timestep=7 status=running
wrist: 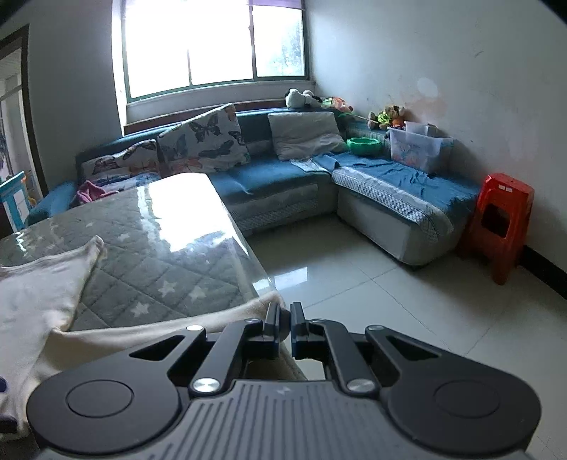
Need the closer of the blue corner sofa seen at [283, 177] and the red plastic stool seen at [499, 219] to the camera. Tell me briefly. The red plastic stool.
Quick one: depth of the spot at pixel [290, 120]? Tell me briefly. Estimated at 192 cm.
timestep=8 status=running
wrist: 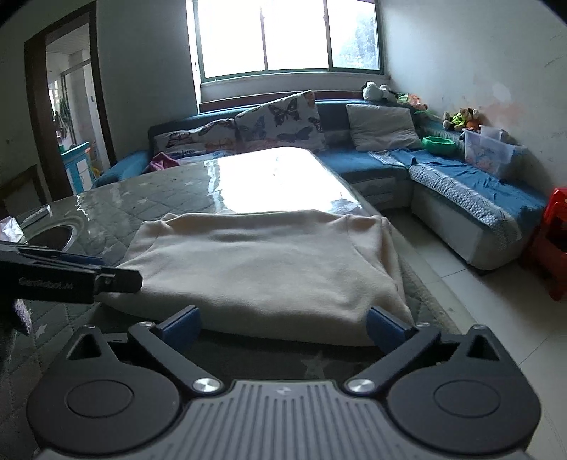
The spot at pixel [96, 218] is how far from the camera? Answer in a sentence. That's 40 cm.
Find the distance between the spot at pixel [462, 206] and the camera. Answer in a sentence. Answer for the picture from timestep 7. It's 110 cm away.
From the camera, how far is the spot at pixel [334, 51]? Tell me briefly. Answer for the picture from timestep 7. 209 cm.
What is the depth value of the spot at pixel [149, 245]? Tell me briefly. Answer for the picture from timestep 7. Maybe 34 cm.
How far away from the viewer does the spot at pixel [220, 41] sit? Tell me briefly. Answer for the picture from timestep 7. Somewhere near 207 cm.
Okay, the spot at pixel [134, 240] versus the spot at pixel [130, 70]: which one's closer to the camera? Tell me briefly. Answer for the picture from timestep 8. The spot at pixel [134, 240], I think.
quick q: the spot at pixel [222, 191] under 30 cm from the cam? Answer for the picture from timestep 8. No
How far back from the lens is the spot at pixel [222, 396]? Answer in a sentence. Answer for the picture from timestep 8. The depth is 5 cm.
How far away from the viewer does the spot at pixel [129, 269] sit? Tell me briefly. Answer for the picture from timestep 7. Approximately 29 cm.
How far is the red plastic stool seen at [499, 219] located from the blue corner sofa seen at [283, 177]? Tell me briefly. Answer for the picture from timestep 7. Around 129 cm.
